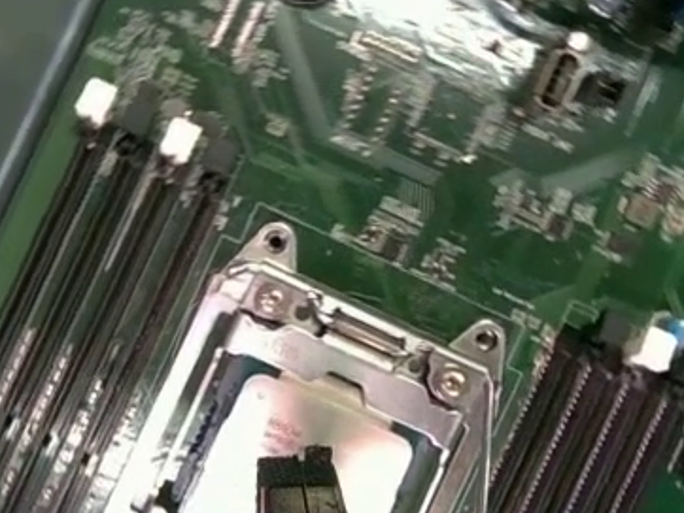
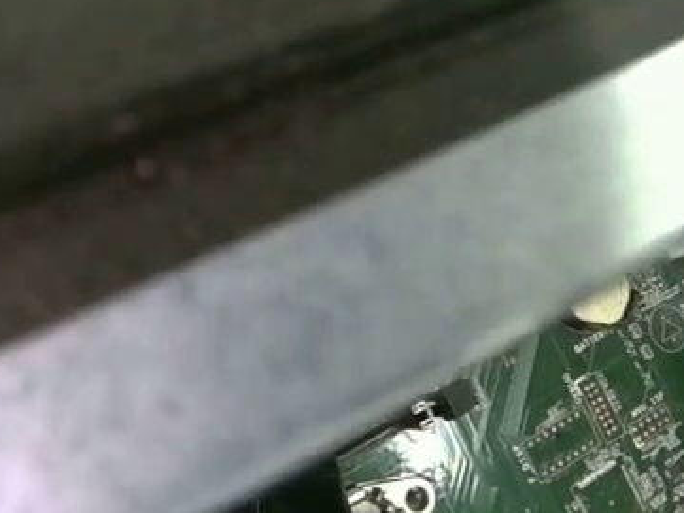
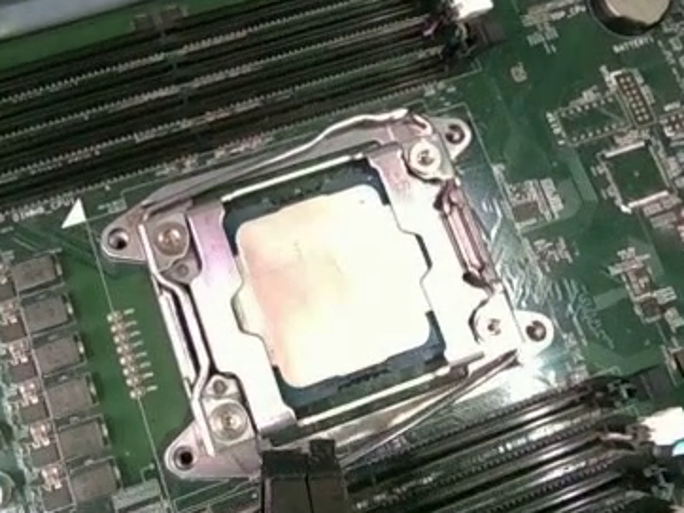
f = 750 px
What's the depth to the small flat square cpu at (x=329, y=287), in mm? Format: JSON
{"value_mm": 187}

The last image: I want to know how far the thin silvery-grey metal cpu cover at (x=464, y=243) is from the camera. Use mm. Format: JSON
{"value_mm": 198}

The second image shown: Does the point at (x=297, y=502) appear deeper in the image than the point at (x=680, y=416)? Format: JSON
{"value": false}

